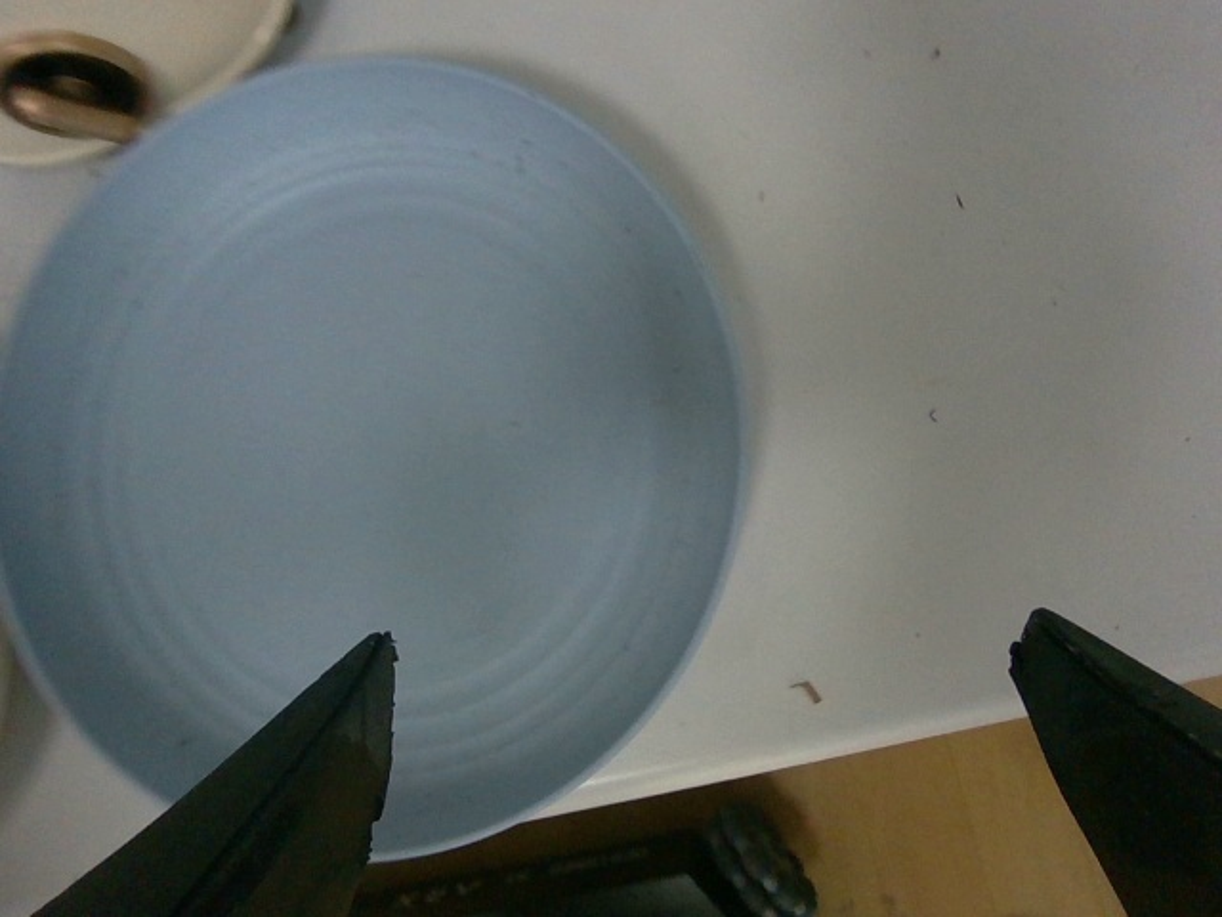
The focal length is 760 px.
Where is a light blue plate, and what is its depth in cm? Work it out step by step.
Position in the image: (371, 358)
Endpoints: (12, 348), (728, 547)
Size in the image = √((728 - 12)² + (547 - 348)²) = 743 px
True size ≈ 22.2 cm
Distance = focal length × true size / size in the image = 760 × 22.2 / 743 = 22.7 cm
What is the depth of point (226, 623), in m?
0.239
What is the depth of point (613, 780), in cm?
22.3
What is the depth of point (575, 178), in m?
0.237
